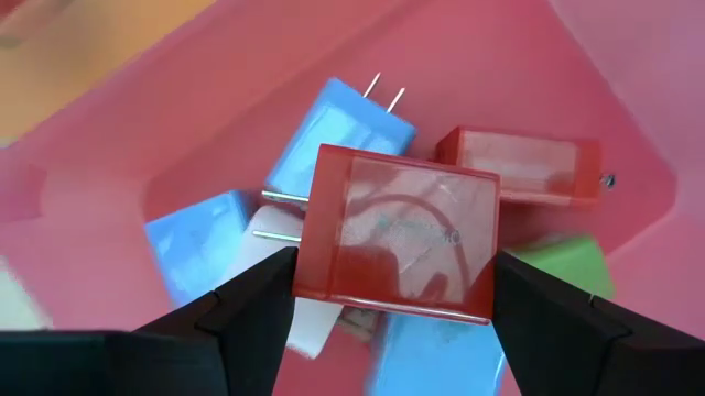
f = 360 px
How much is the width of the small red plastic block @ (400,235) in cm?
roughly 5.4 cm
